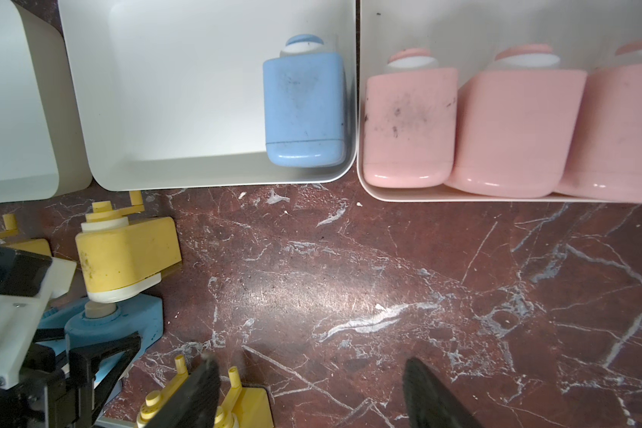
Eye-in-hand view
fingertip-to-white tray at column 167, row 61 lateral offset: Left 14.8 cm.
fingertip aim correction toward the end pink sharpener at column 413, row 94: Right 5.9 cm; up 8.5 cm.
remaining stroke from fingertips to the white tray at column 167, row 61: 24.1 cm.
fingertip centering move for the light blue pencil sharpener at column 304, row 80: Left 0.5 cm; up 9.2 cm.
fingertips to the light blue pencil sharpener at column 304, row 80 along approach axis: 12.0 cm.
